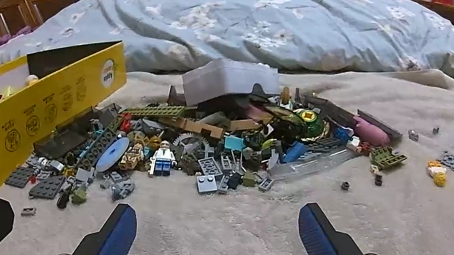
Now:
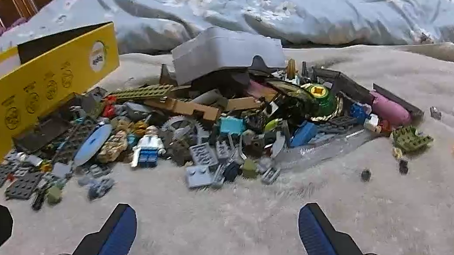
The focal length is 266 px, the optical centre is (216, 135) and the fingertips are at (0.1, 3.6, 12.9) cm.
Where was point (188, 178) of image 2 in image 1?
[198, 185]
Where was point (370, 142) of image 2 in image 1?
[351, 159]
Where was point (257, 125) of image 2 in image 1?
[255, 144]
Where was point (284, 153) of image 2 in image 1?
[277, 167]
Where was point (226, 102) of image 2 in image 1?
[229, 123]
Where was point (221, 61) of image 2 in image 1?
[227, 88]
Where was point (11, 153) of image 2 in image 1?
[31, 157]
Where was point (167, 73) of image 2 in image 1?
[175, 94]
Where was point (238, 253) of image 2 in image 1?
[239, 246]
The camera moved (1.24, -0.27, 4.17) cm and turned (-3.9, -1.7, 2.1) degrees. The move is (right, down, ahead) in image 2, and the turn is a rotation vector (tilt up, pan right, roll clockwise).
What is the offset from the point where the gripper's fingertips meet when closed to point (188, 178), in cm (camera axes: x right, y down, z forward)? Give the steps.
In image 1: (198, 185)
Lens distortion: small
With the camera's turn undone = (198, 185) rotated by (3.9, 1.7, -2.1) degrees = (208, 167)
Disparity in x = 208 - 188 = 20 px
Pixels from centre = 208 - 216 = -8 px
Depth = (focal length * move right - pixels from centre * move ahead) / disparity = (266 * 1.24 - (-8) * 4.17) / 20 = (329.84 - (-33.36)) / 20 = 363.2 / 20 = 18.2 cm
Right of the camera = (x - centre x) * depth / focal length = (188 - 216) * 18.2 / 266 = -1.9 cm
Down from the camera = (y - centre y) * depth / focal length = (178 - 135) * 18.2 / 266 = 2.9 cm
Offset = (right, down, depth) - fingertips = (-1.9, 2.9, 18.2) - (0.1, 3.6, 12.9) = (-2.0, -0.7, 5.3) cm
Between the fingers? no
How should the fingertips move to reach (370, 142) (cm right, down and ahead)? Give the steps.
In image 1: (351, 159)
Lens distortion: too large to triangulate
Depth: about 21.0 cm
Right of the camera: about 13.8 cm
Down from the camera: about 0.6 cm
Offset = (right, down, depth) - fingertips = (13.8, 0.6, 21.0) - (0.1, 3.6, 12.9) = (13.7, -3.0, 8.1) cm
Between the fingers? no
